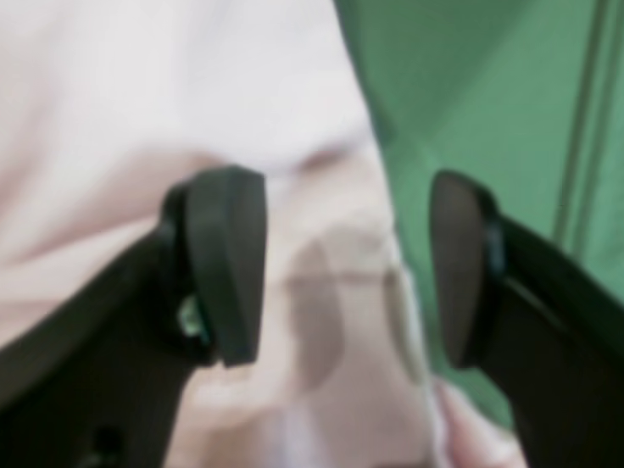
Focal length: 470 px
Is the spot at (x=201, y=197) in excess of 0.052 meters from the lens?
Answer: yes
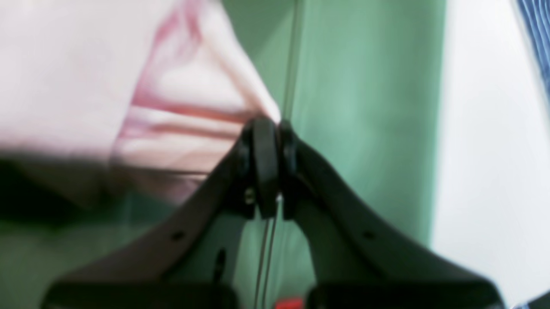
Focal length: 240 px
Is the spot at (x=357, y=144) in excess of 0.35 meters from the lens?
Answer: no
